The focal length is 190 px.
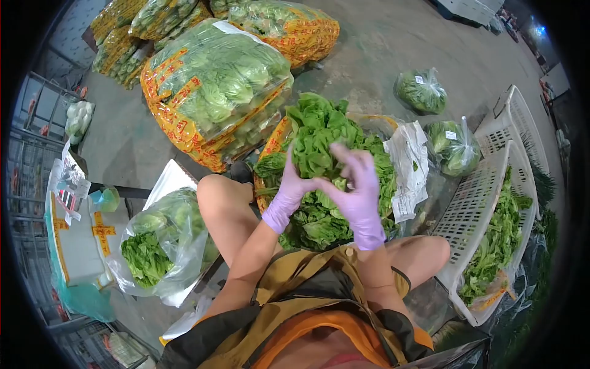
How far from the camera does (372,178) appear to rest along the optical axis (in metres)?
0.26

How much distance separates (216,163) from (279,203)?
487 mm

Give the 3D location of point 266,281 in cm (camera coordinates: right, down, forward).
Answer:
(-7.3, 24.8, 41.3)

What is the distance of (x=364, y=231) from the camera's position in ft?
0.91

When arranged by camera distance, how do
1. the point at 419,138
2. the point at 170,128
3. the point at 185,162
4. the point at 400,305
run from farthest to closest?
the point at 185,162 > the point at 419,138 > the point at 170,128 > the point at 400,305

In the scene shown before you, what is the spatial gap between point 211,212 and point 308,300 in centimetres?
25.8

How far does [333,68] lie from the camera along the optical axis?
0.87m

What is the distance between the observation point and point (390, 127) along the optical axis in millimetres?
732

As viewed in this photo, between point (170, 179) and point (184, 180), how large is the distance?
90mm

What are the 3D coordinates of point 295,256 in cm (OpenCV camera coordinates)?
(-0.1, 20.0, 47.2)

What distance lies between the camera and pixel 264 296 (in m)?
0.40

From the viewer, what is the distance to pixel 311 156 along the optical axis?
0.25 metres

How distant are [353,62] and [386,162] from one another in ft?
1.98

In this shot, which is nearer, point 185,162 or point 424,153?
point 424,153

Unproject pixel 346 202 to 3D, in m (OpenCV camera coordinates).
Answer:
(0.072, 0.031, 0.261)

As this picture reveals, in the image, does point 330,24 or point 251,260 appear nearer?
point 251,260

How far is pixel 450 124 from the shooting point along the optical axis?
65.6 centimetres

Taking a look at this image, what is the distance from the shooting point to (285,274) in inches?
16.70

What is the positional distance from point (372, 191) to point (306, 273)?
313 mm

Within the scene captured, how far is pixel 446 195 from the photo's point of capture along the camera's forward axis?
73.7cm

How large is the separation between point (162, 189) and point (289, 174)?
2.351 feet

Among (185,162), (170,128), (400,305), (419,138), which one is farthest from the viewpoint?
(185,162)

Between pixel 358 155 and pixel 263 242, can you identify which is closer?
pixel 358 155
